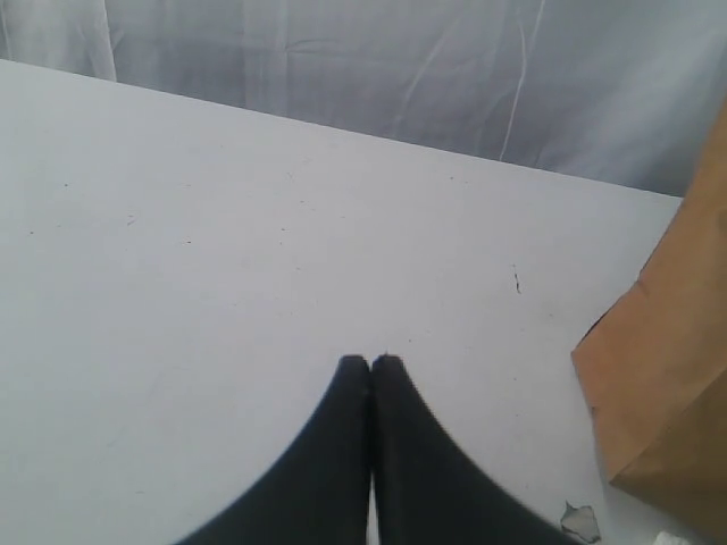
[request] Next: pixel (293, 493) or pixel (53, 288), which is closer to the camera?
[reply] pixel (293, 493)
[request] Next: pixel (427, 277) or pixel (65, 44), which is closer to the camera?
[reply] pixel (427, 277)
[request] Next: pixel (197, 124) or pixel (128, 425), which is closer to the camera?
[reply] pixel (128, 425)
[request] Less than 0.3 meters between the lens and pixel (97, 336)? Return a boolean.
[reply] false
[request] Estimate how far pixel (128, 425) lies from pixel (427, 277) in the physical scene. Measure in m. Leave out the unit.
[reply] 0.253
